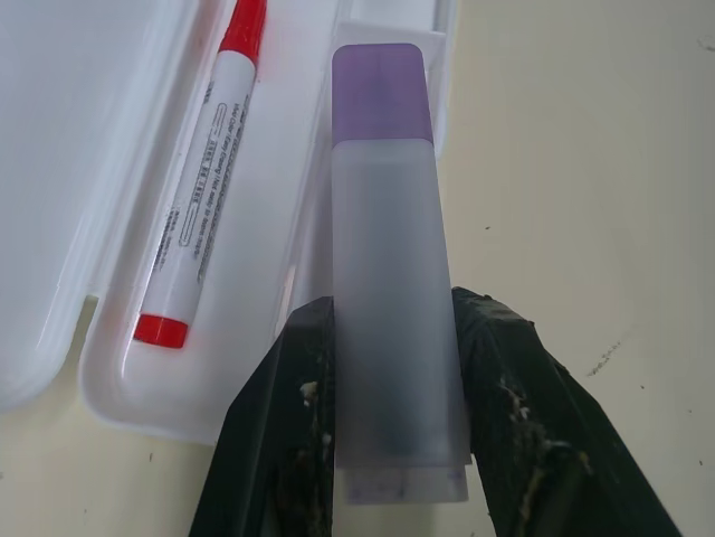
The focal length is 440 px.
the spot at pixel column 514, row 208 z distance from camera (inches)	6.0
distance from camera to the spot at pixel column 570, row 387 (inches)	2.5
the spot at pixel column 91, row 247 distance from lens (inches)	4.9
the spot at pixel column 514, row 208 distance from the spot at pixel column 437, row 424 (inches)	3.9
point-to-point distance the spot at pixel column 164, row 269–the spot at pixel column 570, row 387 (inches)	4.6
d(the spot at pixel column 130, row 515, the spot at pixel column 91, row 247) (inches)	3.1
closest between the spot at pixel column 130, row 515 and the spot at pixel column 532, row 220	spot at pixel column 130, row 515
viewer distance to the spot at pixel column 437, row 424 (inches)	3.0
